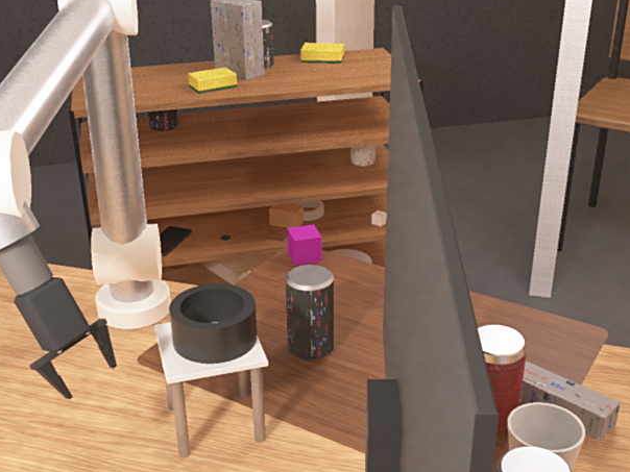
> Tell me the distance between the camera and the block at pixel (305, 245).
1429 mm
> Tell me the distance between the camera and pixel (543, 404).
964 mm
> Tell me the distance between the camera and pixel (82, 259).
2724 mm
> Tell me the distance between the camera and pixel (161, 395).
1135 mm
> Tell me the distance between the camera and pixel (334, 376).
1166 mm
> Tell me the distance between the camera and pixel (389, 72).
2135 mm
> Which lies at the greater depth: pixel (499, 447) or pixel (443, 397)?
pixel (499, 447)
